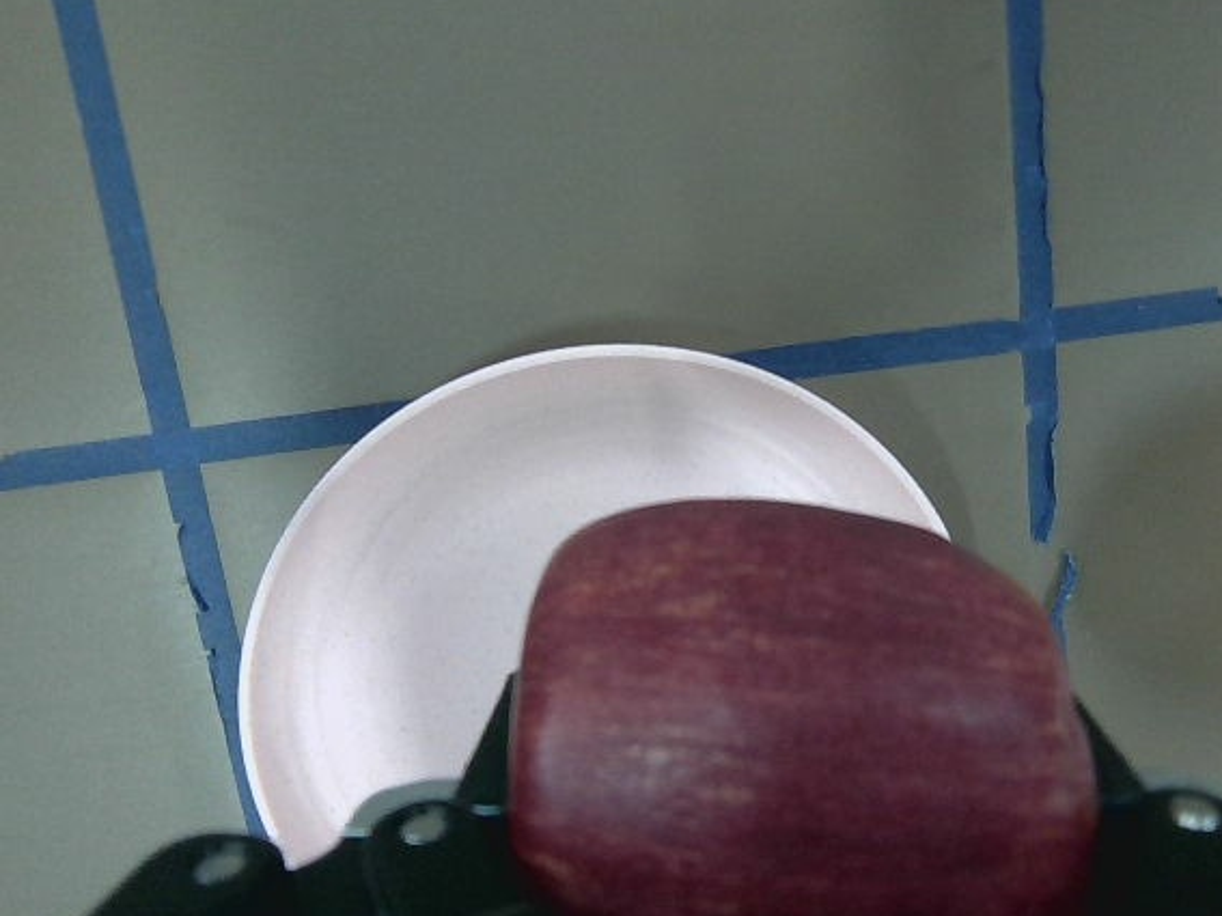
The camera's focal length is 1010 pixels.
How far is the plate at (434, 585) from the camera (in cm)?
26.1
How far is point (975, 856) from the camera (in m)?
0.11
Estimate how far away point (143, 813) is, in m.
0.29
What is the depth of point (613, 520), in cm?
13.4
